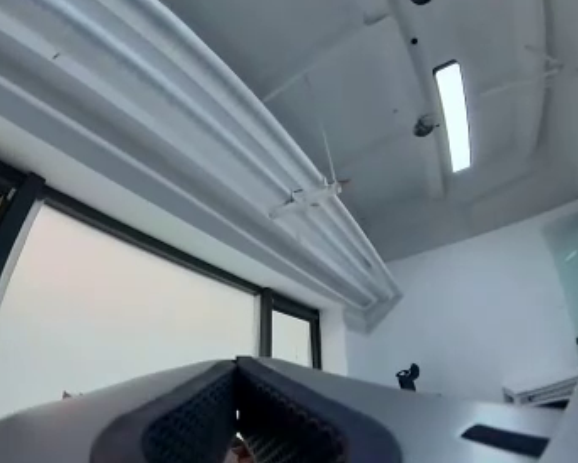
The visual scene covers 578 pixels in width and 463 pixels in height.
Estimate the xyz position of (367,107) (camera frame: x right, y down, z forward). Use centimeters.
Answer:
(77.6, -117.0, 233.1)

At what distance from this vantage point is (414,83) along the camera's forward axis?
6.610ft

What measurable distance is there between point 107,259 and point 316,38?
2.088 metres

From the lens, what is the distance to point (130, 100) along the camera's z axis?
2.409 feet

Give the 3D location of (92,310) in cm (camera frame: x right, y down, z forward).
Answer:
(-83.4, 34.7, 86.3)

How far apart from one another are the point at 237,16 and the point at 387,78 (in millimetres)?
1367

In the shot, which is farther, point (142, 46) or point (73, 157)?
point (73, 157)

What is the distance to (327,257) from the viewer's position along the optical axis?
6.693 feet

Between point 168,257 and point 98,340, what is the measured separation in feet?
1.876

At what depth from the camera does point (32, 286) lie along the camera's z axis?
0.667 metres

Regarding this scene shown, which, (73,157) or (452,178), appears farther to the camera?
(452,178)

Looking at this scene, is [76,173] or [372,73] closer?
[76,173]

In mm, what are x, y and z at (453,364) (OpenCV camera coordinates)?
(1881, 1426, 2515)

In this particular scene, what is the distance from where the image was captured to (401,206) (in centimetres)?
370.9

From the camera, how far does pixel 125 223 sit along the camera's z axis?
1.086 m

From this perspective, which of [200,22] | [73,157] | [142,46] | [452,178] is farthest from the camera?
[452,178]

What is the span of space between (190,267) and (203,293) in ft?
0.641

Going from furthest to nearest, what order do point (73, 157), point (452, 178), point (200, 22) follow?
1. point (452, 178)
2. point (200, 22)
3. point (73, 157)

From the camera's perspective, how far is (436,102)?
2.337 metres

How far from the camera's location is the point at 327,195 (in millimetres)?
1287

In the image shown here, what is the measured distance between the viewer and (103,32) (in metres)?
0.550

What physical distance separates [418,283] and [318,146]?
2.070 m

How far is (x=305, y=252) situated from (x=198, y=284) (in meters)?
0.855
